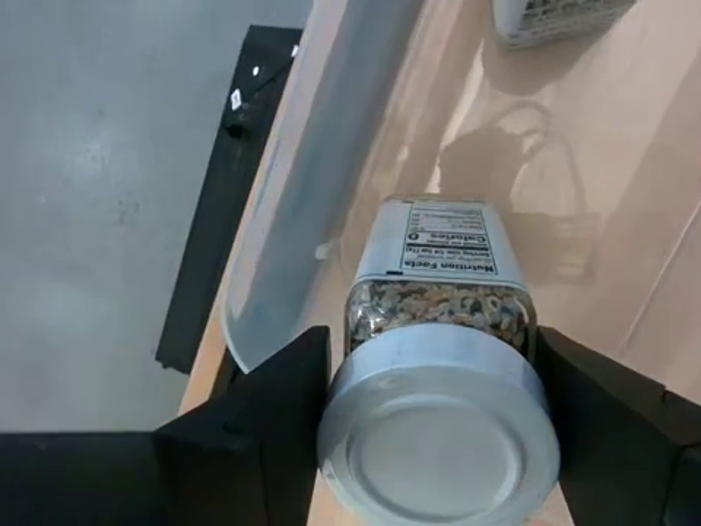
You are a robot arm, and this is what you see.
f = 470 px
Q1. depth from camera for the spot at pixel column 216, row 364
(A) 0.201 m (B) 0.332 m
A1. (A)

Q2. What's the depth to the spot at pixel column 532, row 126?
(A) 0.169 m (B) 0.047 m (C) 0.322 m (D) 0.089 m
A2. (A)

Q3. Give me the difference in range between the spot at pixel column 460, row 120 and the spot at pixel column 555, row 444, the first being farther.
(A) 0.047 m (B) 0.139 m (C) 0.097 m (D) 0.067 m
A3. (C)

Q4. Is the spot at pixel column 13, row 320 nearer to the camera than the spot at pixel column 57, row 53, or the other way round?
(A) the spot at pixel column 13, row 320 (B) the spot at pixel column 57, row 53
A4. (B)

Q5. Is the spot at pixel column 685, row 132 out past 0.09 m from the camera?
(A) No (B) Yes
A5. (B)

